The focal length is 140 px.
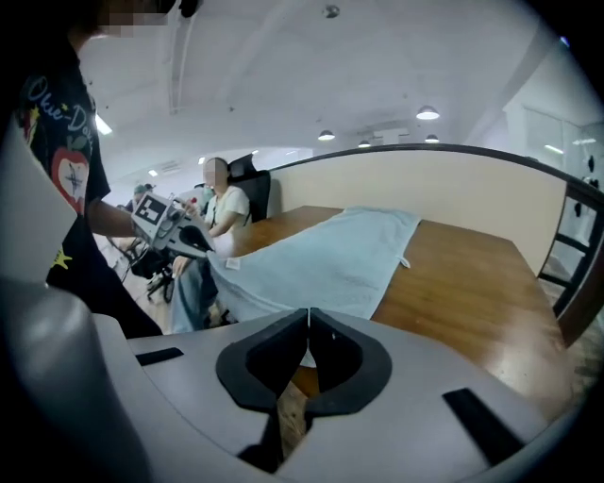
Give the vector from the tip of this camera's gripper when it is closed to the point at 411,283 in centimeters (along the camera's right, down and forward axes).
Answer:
(18.2, 2.1, 9.9)

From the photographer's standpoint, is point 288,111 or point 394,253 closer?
point 394,253

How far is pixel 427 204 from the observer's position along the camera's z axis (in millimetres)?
414

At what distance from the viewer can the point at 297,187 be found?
86.7 cm

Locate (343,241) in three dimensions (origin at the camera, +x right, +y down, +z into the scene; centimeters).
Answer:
(9.1, 0.3, 37.1)

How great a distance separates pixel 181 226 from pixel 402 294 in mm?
445

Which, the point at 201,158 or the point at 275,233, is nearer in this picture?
the point at 275,233

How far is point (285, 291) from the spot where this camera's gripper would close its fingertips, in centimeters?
13.6

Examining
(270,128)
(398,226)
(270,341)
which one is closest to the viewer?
(270,341)

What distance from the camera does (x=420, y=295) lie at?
179 mm

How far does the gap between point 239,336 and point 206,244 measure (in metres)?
0.30

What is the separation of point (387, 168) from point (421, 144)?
154 mm

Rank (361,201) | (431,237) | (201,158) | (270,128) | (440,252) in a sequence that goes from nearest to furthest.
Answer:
(440,252), (431,237), (361,201), (201,158), (270,128)

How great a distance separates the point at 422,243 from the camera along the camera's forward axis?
1.011ft

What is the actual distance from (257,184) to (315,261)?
82.6 centimetres

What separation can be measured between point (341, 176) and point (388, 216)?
29.1cm

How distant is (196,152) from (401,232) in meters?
4.65

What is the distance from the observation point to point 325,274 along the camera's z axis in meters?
0.26

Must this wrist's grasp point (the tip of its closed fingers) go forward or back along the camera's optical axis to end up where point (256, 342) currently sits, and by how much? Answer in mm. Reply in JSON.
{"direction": "back", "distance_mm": 44}

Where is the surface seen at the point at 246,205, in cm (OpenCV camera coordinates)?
(-41.3, -23.2, 89.1)

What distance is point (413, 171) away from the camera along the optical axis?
0.41 metres

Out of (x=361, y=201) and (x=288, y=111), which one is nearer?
(x=361, y=201)

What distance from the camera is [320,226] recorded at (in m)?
0.49

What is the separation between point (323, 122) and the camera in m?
4.25

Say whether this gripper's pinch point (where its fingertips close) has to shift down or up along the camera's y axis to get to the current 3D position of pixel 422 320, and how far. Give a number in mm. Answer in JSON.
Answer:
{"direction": "down", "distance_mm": 53}

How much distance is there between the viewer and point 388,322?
155 mm

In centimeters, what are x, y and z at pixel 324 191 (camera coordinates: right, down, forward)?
(8.2, -25.6, 73.4)
